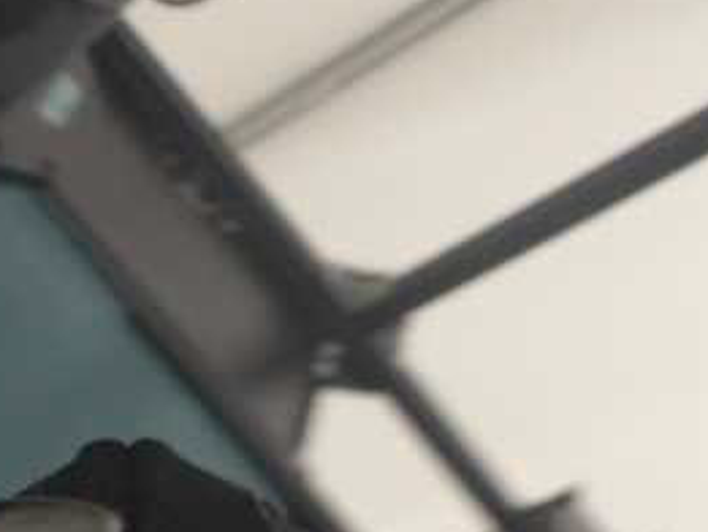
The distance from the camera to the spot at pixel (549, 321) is 153.4cm.
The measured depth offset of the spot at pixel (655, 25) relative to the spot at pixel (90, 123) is 51.0cm.
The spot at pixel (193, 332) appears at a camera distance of 88.8cm.
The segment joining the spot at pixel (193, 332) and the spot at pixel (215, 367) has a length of 2.3cm.
